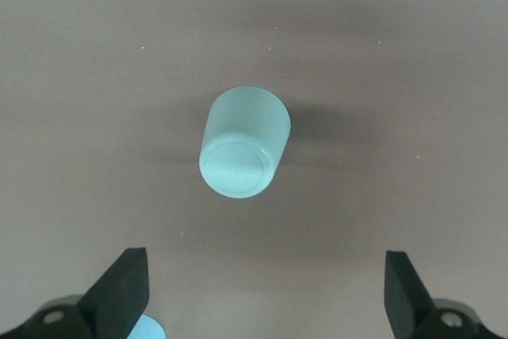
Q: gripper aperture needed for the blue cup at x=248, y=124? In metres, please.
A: 0.062 metres
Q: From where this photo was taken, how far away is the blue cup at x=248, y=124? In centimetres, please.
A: 30.9 centimetres
